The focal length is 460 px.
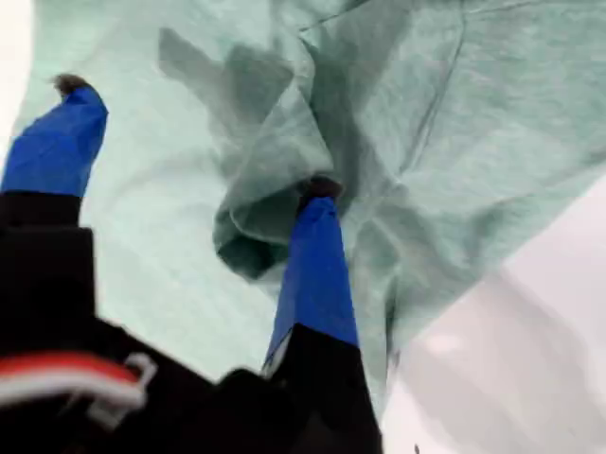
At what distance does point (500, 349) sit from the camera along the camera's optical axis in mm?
203

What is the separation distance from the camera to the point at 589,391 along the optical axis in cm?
19.6

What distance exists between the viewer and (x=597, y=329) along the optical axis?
183mm

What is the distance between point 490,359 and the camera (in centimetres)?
20.7

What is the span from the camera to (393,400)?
249 mm

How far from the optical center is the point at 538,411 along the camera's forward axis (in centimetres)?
20.7

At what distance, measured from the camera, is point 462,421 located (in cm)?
23.2

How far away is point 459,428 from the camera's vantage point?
0.235m

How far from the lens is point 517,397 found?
0.684ft

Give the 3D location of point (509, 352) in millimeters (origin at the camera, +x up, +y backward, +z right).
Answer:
(-54, -202, 90)
